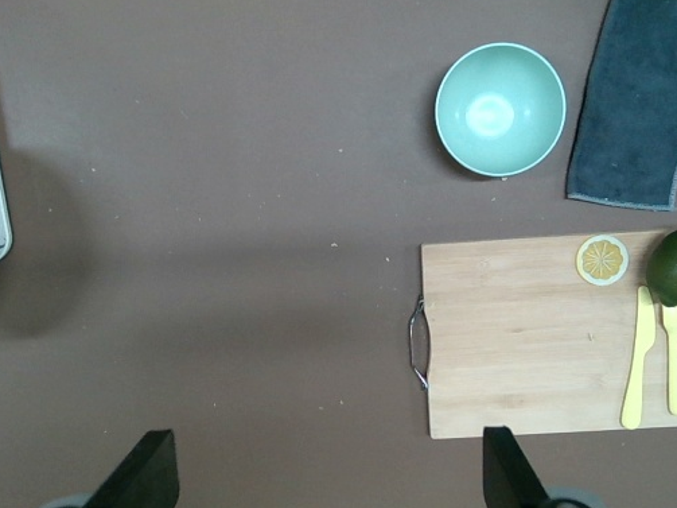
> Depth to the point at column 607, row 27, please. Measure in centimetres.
54.6 centimetres.
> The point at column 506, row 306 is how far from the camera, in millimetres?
595 millimetres.
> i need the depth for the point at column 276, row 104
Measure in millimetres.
588 millimetres.
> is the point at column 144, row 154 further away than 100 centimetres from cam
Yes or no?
No.
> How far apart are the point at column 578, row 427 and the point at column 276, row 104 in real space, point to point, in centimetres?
52.0 centimetres.
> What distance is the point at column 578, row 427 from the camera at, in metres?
0.612 metres.
